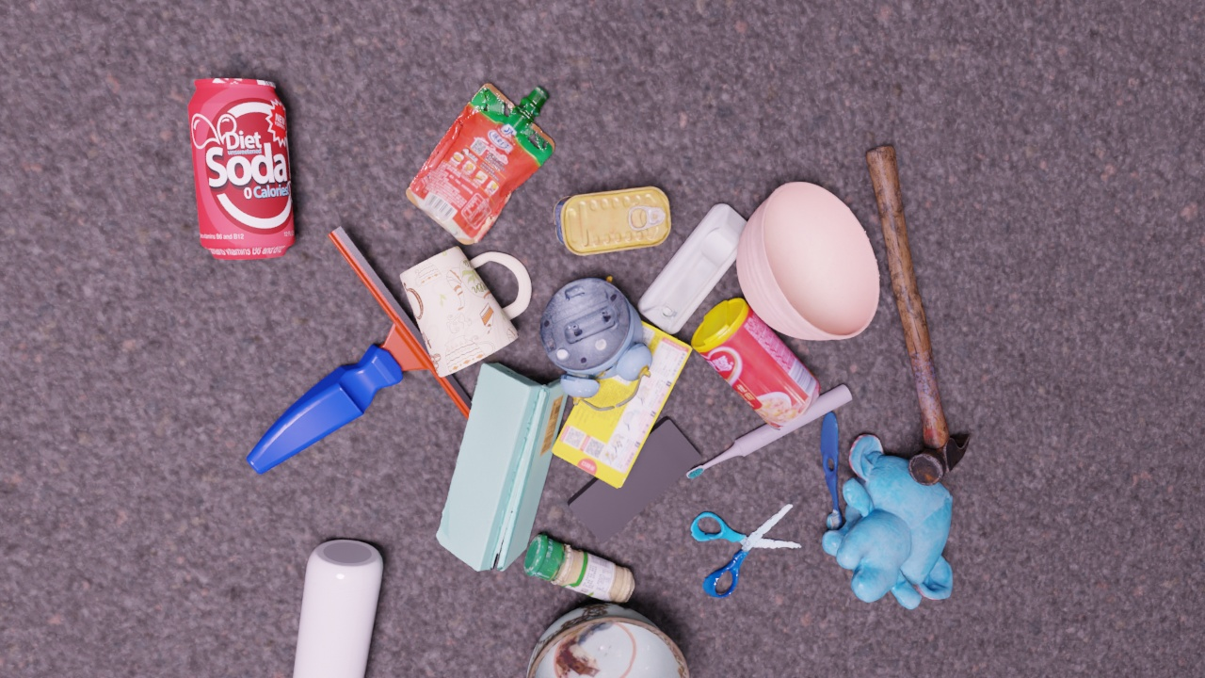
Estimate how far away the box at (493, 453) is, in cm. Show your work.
Opposite edges: (526, 376), (475, 570)
Real span parallel to the image plane ≈ 19.2 cm
Span in the image = √((526 - 475)² + (570 - 376)²) = 201 px
Focal length ≈ 860 px
Depth = focal length × real span / span in the image = 860 × 19.2 / 201 = 82.1 cm
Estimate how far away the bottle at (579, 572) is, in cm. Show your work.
Opposite edges: (526, 551), (633, 593)
Real span parallel to the image plane ≈ 11.4 cm
Span in the image = √((633 - 526)² + (593 - 551)²) = 115 px
Depth = focal length × real span / span in the image = 860 × 11.4 / 115 = 85.3 cm
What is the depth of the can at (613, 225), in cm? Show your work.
Opposite edges: (556, 226), (670, 212)
Real span parallel to the image plane ≈ 10.6 cm
Span in the image = √((670 - 556)² + (226 - 212)²) = 115 px
Depth = focal length × real span / span in the image = 860 × 10.6 / 115 = 79.3 cm
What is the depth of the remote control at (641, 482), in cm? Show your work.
Opposite edges: (582, 523), (685, 435)
Real span parallel to the image plane ≈ 13.7 cm
Span in the image = √((685 - 582)² + (523 - 435)²) = 135 px
Depth = focal length × real span / span in the image = 860 × 13.7 / 135 = 87.3 cm
